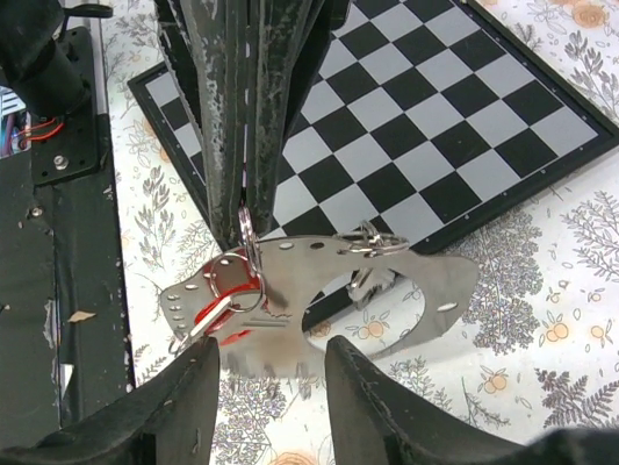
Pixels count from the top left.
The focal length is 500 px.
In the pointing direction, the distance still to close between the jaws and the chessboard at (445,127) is 0.29 meters.
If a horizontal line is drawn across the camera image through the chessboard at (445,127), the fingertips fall below it.
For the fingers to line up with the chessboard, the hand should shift 0.14 meters right.
